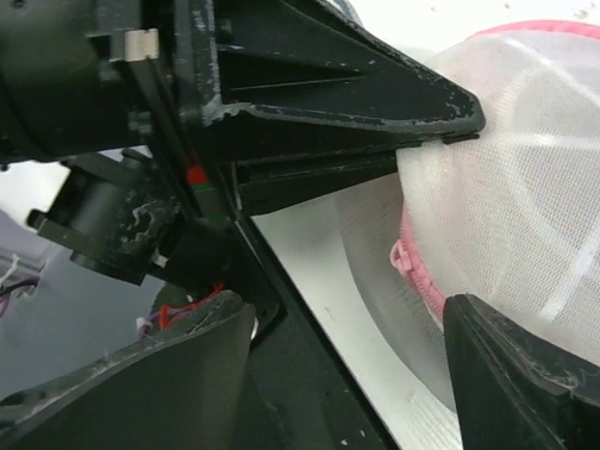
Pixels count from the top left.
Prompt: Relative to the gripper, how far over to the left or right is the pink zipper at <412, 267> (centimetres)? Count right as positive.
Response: 2.0

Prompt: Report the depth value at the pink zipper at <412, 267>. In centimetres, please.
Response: 15.5

